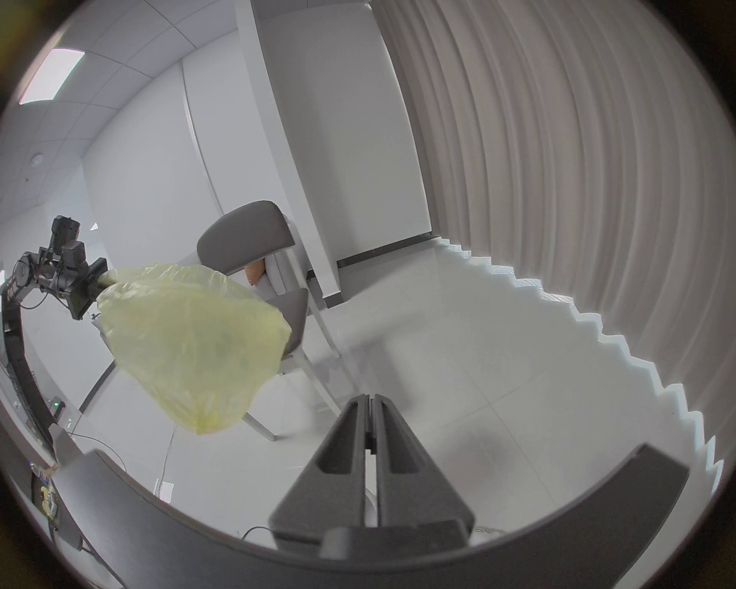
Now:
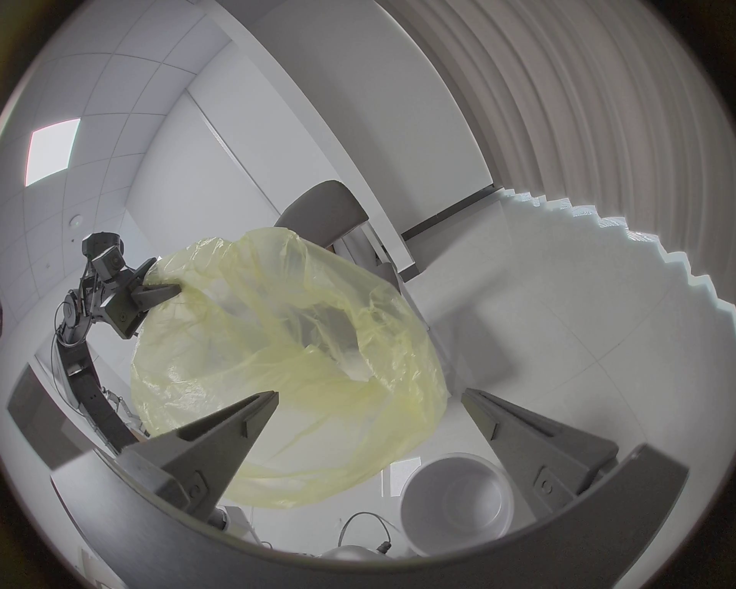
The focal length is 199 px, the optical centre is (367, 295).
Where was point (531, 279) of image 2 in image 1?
[441, 323]
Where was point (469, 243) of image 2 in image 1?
[394, 281]
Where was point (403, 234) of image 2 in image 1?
[338, 261]
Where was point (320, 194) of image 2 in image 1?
[252, 213]
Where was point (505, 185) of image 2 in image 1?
[442, 235]
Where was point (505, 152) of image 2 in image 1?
[447, 206]
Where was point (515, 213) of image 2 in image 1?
[445, 261]
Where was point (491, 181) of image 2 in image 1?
[430, 228]
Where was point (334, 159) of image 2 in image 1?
[285, 178]
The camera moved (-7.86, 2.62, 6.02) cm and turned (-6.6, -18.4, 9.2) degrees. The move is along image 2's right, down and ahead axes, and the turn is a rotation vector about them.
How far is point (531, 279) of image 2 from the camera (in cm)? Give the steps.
Same point in image 1: (441, 323)
Lens distortion: too large to triangulate
Depth by eye ≈ 77.2 cm
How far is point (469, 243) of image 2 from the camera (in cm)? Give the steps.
Same point in image 1: (394, 281)
Lens distortion: too large to triangulate
Depth by eye ≈ 130.3 cm
